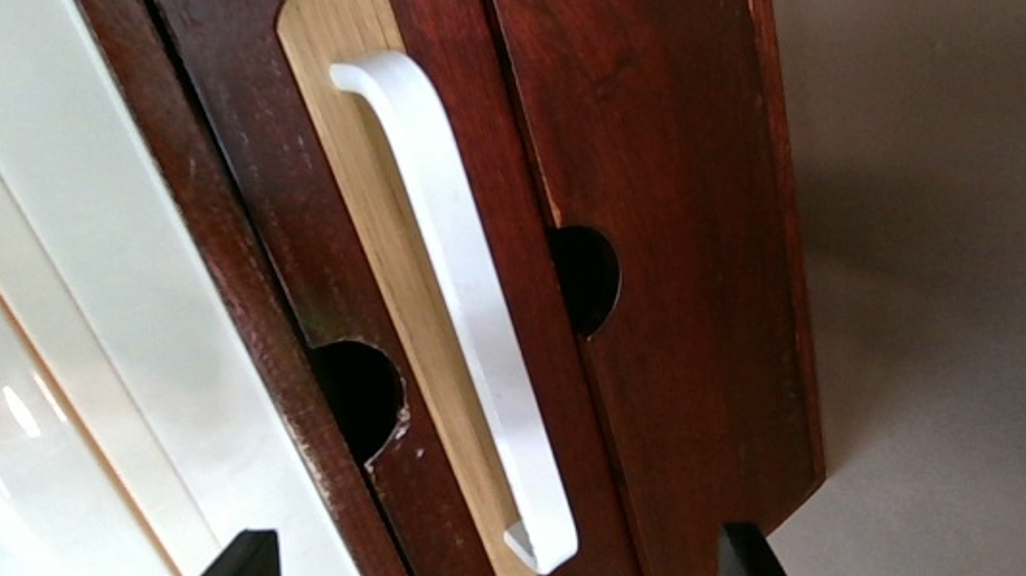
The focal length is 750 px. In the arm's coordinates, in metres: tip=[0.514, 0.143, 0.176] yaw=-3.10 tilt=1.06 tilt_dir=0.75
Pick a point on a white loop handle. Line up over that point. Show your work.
White loop handle: pixel (459, 289)
Spot straight below the gripper: (966, 179)
Error right in the image: about -0.046 m
Error up in the image: about 0.014 m, after correcting for the viewing angle (in raw pixels, the point is below the landing spot)
Image right, in the arm's axes = (cos(yaw), sin(yaw)) = (cos(-3.10), sin(-3.10)) = (-0.999, -0.042)
Image up, in the arm's axes = (-sin(yaw), cos(yaw)) = (0.042, -0.999)
Move = error right * image right + error up * image up = -0.046 * (-0.999, -0.042) + 0.014 * (0.042, -0.999) = (0.047, -0.012) m
Goal = tip + move = (0.514, 0.143) + (0.047, -0.012) = (0.561, 0.131) m
Length of the move = sqrt(0.047^2 + (-0.012)^2) = 0.049 m
Lined up already (within 0.02 m)? 0.049 >= 0.02, so no
